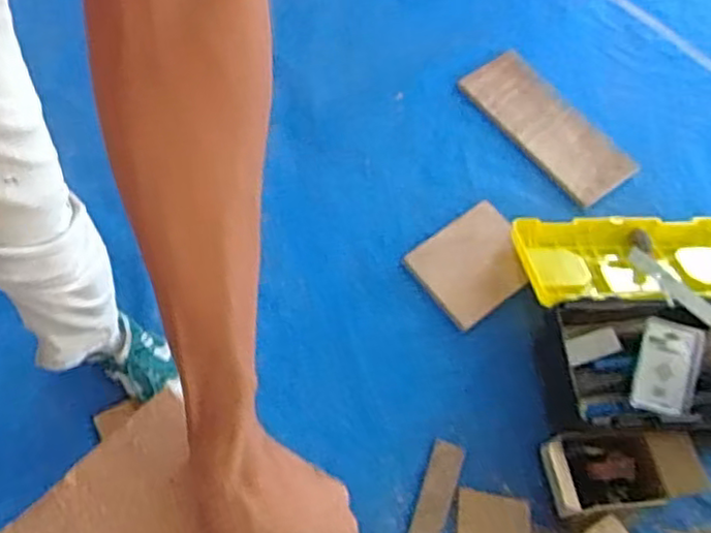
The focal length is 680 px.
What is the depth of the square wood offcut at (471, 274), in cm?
126.9
